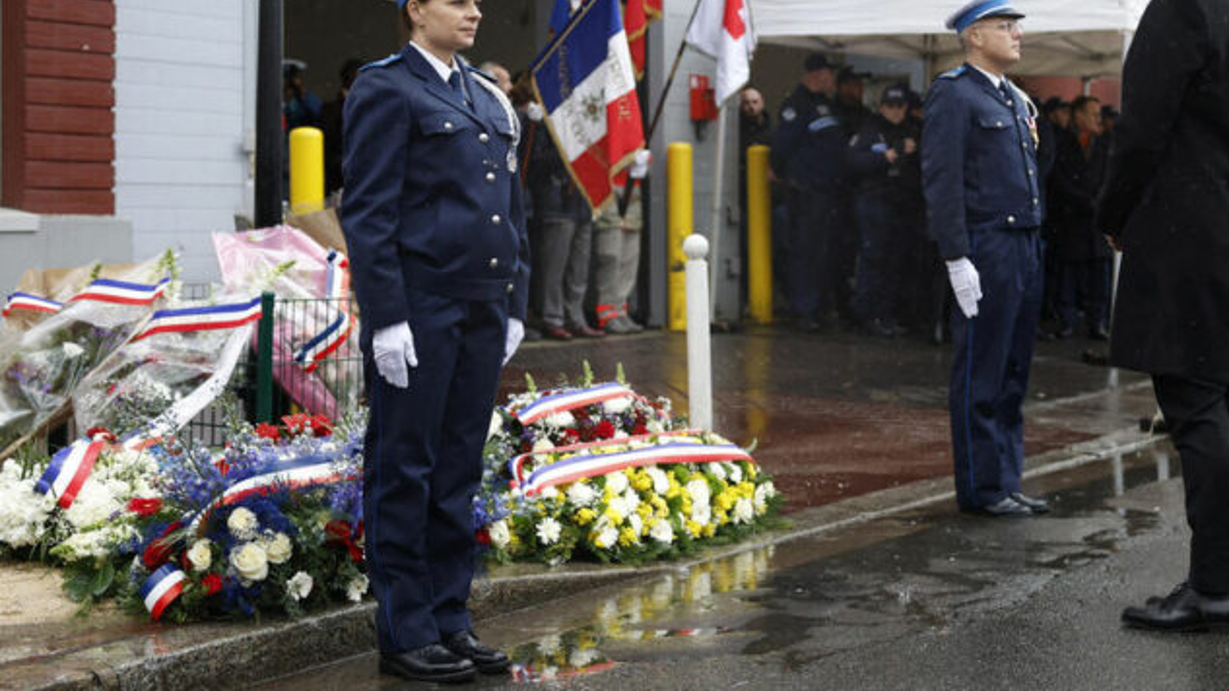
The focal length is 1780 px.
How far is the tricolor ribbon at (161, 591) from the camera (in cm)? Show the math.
Endpoints: (182, 570), (146, 612)
True size ≈ 16.7 cm
Apparent size = √((182 − 146)² + (612 − 570)²) = 55 px
Distance = focal length × true size ÷ apparent size = 1780 × 16.7 ÷ 55 = 540.5 cm
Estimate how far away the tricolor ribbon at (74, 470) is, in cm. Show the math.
Endpoints: (107, 432), (57, 507)
True size ≈ 31.6 cm
Apparent size = √((107 − 57)² + (507 − 432)²) = 90 px
Distance = focal length × true size ÷ apparent size = 1780 × 31.6 ÷ 90 = 625.0 cm
